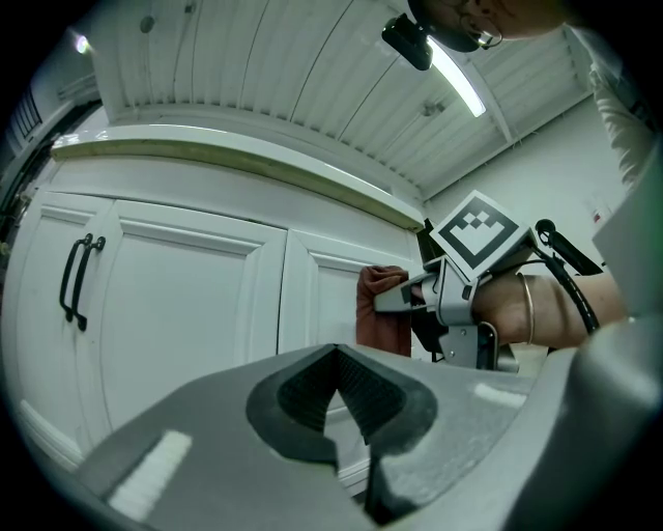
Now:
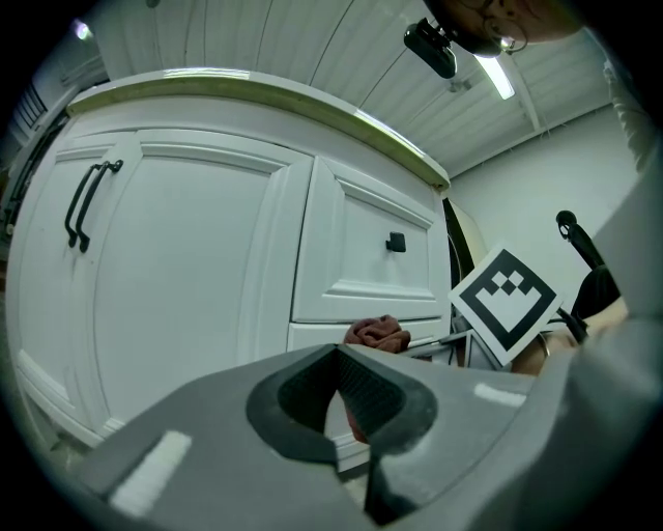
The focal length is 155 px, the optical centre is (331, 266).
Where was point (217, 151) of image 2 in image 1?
[193, 235]
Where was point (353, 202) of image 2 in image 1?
[327, 272]
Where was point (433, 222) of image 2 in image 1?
[408, 270]
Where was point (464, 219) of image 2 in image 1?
hidden
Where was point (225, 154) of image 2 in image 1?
[201, 237]
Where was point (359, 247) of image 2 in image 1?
[334, 316]
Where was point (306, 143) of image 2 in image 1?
[279, 214]
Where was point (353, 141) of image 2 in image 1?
[326, 201]
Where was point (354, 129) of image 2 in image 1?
[327, 189]
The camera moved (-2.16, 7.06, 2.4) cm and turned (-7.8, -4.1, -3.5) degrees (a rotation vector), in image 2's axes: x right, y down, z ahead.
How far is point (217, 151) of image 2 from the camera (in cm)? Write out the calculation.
Match in image 1: (193, 235)
Lens distortion: too large to triangulate
Estimated depth ~ 14.5 cm
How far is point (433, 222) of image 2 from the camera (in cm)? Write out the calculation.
Match in image 1: (408, 270)
Lens distortion: too large to triangulate
Estimated depth ~ 29.5 cm
